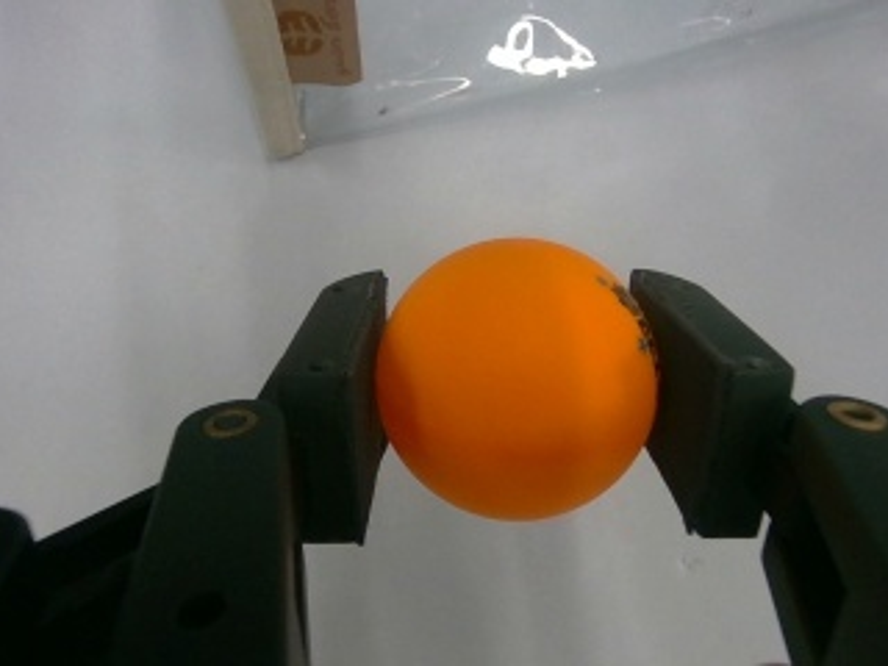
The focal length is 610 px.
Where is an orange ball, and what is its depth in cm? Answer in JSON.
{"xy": [517, 367], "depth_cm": 8.1}
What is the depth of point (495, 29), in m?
0.182
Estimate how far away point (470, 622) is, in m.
0.152
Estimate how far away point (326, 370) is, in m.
0.076
